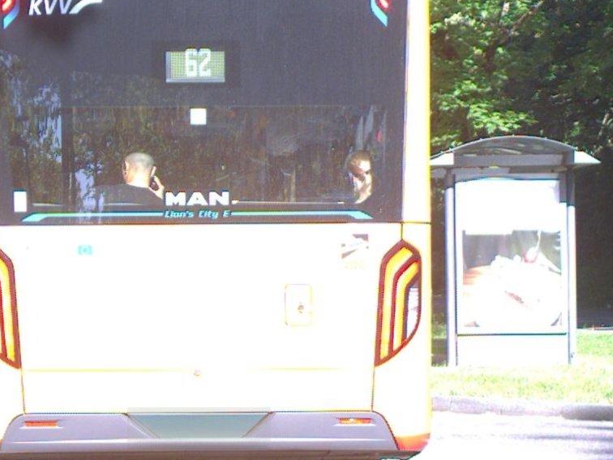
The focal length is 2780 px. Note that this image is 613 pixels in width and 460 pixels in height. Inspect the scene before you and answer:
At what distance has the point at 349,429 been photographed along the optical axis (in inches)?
567

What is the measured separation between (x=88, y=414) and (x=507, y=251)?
18735 millimetres

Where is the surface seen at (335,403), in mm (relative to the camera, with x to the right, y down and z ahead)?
(149, 895, 14407)

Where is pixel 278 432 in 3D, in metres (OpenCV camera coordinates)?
(-0.14, 1.04, 14.33)

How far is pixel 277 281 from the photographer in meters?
14.4

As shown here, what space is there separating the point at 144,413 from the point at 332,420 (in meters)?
0.97

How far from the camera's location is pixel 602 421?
23.7 metres

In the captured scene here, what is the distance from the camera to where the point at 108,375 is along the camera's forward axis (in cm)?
1437

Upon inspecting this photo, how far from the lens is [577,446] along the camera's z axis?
20.5 metres

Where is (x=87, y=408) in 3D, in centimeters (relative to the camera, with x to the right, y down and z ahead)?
(-113, 92, 1433)

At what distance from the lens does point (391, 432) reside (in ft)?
47.5

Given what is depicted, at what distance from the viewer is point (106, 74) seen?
1442 cm

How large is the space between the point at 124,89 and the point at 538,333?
18927 millimetres

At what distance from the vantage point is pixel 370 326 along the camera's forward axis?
47.3 feet

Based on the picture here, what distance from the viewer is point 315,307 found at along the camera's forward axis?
47.2 feet
